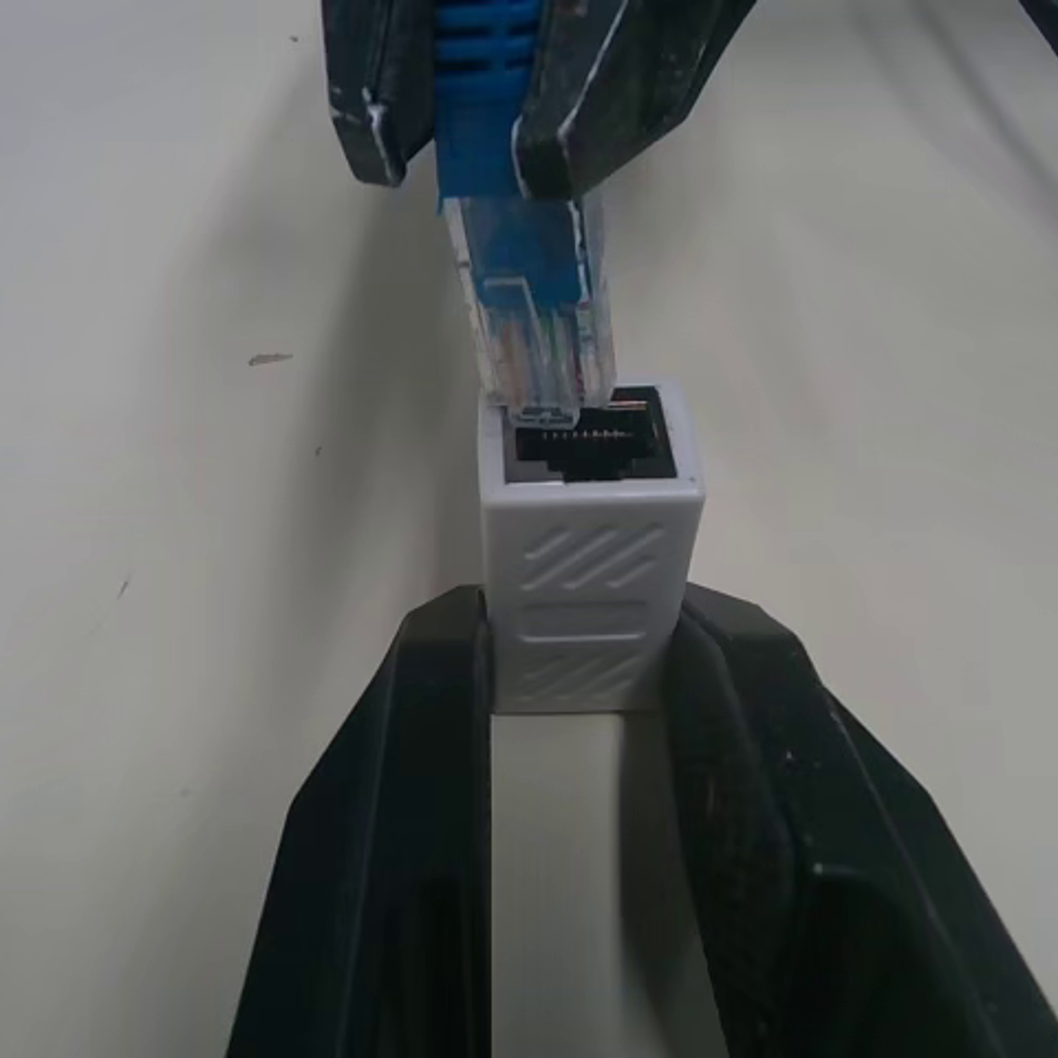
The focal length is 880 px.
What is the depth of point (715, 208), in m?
0.16
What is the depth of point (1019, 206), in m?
0.17
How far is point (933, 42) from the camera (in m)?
0.21
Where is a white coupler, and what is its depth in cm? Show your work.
Pixel: (589, 530)
Edges: (486, 555), (692, 544)
Size in the image = √((692 − 486)² + (555 − 544)²) = 206 px
Actual size ≈ 1.9 cm
Distance from the camera = focal length × actual size / size in the image = 880 × 1.9 / 206 = 8.1 cm
